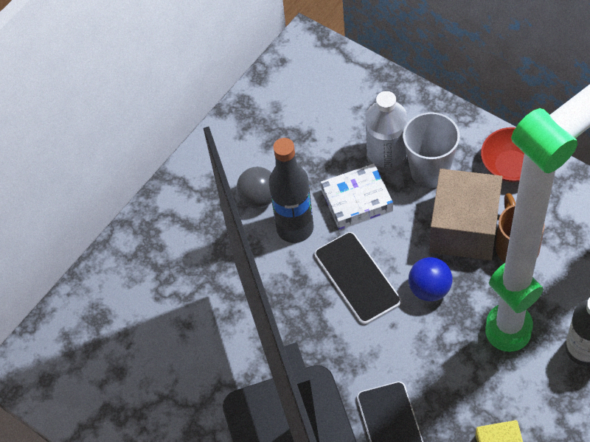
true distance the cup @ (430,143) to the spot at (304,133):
22 centimeters
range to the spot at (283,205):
194 centimeters
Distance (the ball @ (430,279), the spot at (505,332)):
13 centimeters
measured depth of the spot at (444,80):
242 centimeters
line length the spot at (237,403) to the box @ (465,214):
44 centimeters
